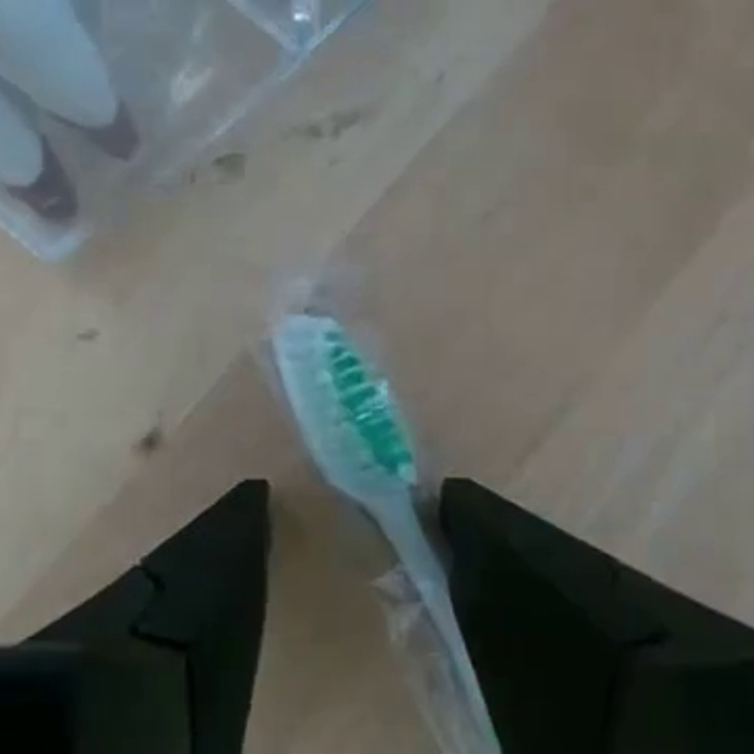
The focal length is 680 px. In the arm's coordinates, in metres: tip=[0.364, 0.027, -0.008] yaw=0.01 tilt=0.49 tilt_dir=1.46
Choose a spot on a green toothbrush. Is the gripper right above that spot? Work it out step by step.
Green toothbrush: pixel (350, 409)
Where the gripper would land: (351, 501)
Offset right in the picture ≈ -0.001 m
Offset up in the picture ≈ 0.014 m
Picture right, in the arm's axes = (cos(yaw), sin(yaw)) = (cos(0.01), sin(0.01)) = (1.000, 0.010)
Picture up, in the arm's axes = (-sin(yaw), cos(yaw)) = (-0.010, 1.000)
Move = offset right × picture right + offset up × picture up = -0.001 × (1.000, 0.010) + 0.014 × (-0.010, 1.000) = (-0.001, 0.014) m
New position = tip + move = (0.364, 0.027) + (-0.001, 0.014) = (0.363, 0.041) m
Distance to move = √((-0.001)² + 0.014²) = 0.014 m
Lined up (within 0.02 m)? 0.014 < 0.02, so yes
